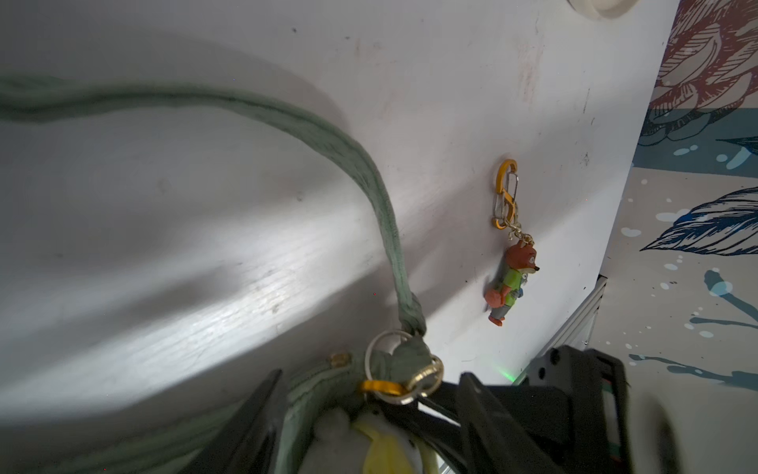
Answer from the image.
[INFO] fingertip centering move for the pinched strap near (85, 97) (m): left by 0.077; up by 0.086
[INFO] the fox keychain near (501, 297) left/right of gripper: right
[INFO] forward reach from fingertips to the fox keychain near (501, 297) (m): 0.124
[INFO] the pinched strap near (85, 97) distance along gripper axis (m): 0.016
